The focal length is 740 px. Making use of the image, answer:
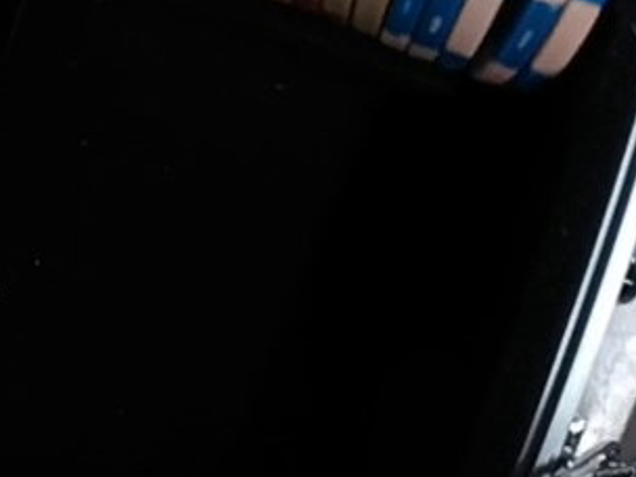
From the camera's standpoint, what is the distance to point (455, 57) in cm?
7.4

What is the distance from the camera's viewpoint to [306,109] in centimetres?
10.0

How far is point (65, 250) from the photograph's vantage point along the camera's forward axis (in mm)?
105

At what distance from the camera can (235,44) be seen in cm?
10.1

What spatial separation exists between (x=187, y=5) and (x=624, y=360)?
86 mm

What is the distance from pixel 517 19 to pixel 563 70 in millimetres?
11

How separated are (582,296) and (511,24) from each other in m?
0.029

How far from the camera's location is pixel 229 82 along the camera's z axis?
4.00 inches

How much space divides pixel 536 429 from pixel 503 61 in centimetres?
4.0

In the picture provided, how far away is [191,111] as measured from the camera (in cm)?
10.2

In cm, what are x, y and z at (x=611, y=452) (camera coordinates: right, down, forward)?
(4.6, 3.5, 10.9)

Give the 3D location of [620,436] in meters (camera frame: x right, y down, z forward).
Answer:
(0.048, 0.033, 0.110)

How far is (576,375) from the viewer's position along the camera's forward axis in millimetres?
75

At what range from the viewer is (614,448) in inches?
4.32

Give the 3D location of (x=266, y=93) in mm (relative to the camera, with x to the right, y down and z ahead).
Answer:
(-7, -20, 101)

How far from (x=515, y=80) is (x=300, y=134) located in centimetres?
3.4

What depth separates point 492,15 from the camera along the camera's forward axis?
0.224 feet

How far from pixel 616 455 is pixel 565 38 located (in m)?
0.072
